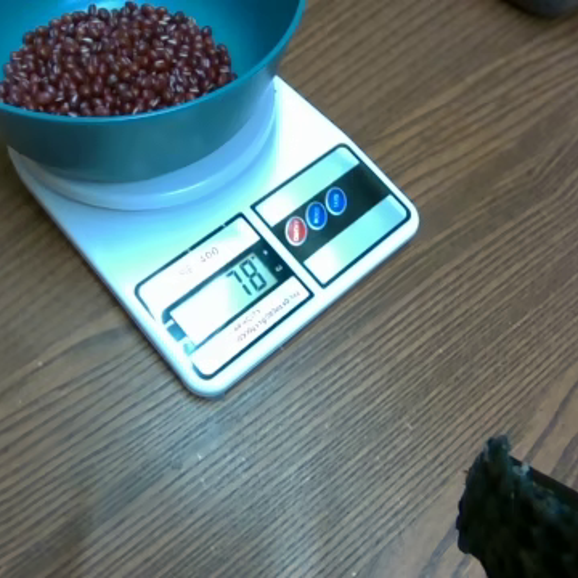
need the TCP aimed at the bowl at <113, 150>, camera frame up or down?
up

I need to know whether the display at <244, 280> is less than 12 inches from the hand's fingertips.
Yes.

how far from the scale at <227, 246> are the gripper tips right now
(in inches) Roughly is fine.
7

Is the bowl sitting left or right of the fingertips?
left

